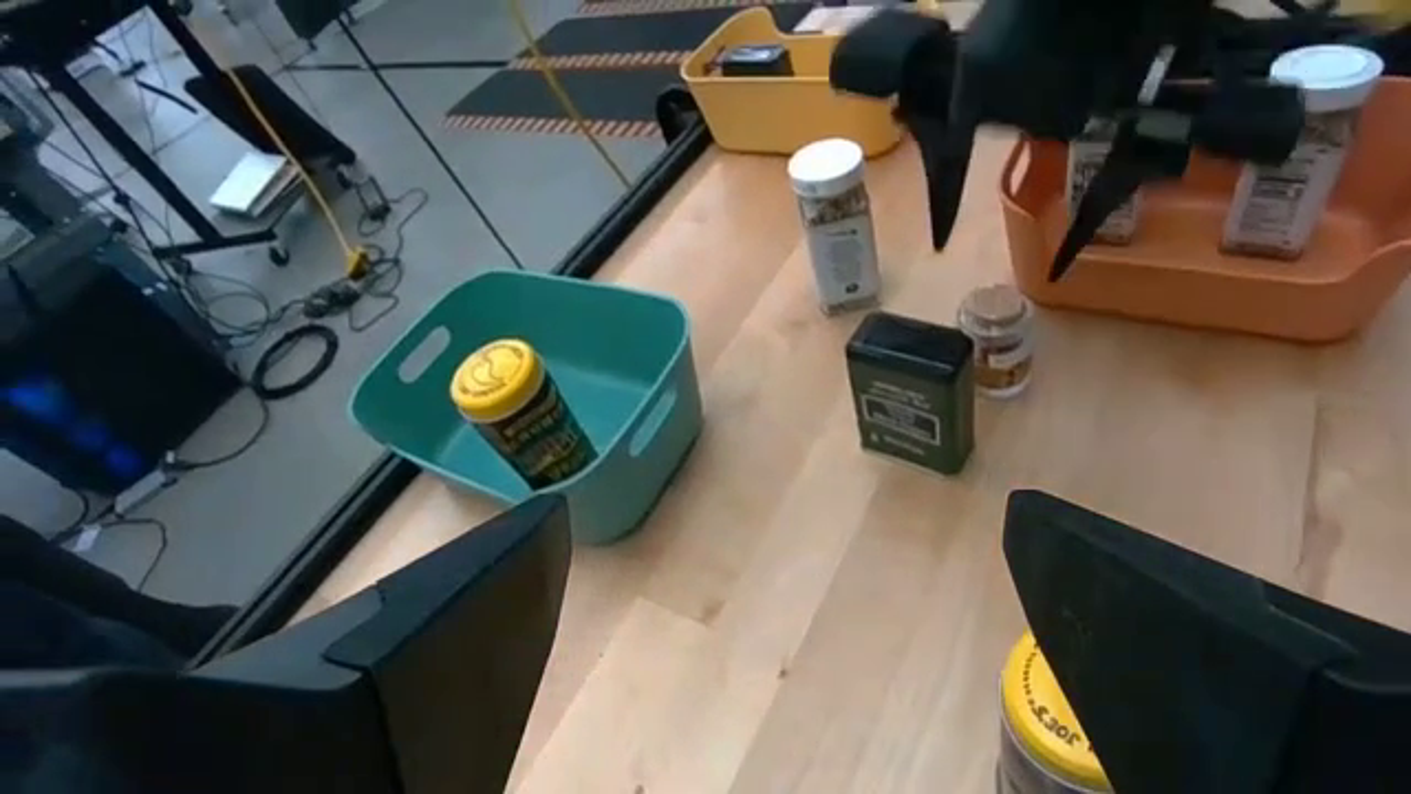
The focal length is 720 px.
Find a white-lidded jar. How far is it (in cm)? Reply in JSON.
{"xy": [825, 164], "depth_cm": 42.3}
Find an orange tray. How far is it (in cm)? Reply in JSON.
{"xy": [1162, 279], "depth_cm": 38.2}
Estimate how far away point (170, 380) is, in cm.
210.3
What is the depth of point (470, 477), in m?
0.481
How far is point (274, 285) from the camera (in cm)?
261.7
